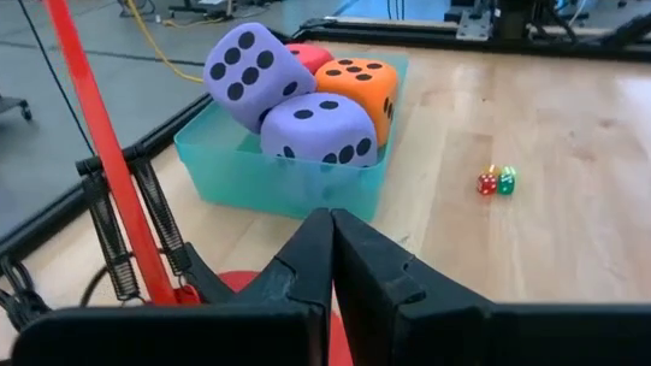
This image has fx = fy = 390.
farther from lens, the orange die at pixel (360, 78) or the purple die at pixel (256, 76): The orange die
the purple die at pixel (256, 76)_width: 3.1 inches
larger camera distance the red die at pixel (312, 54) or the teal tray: The red die
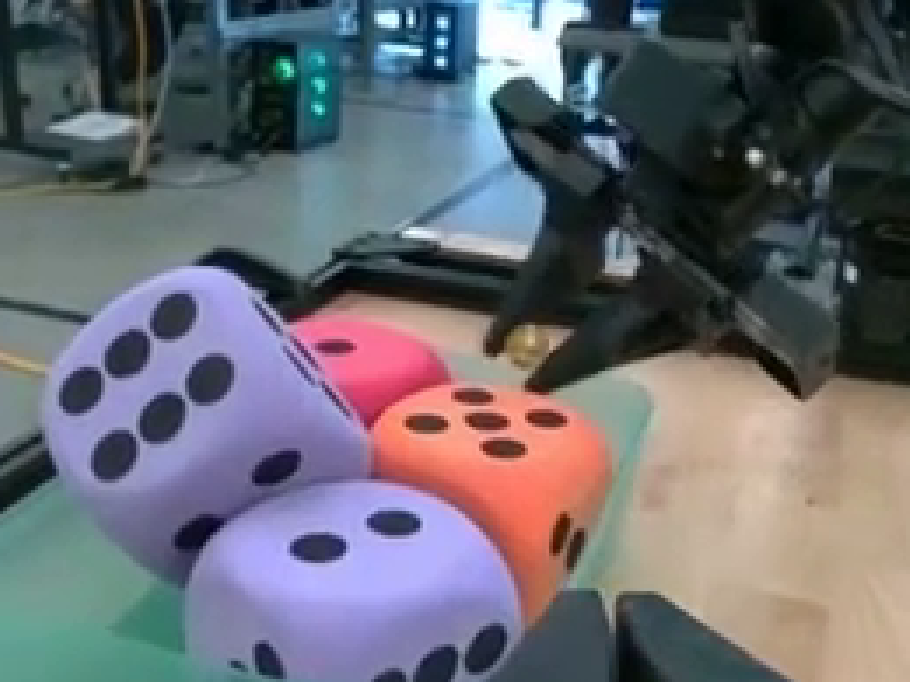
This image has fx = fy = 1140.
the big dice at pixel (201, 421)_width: 3.2 inches
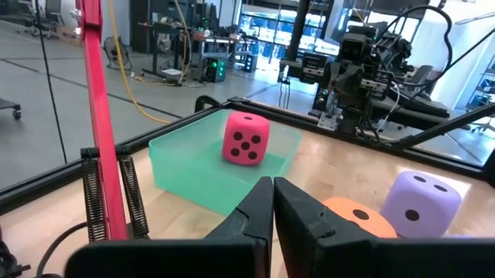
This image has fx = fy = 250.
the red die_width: 3.1 inches
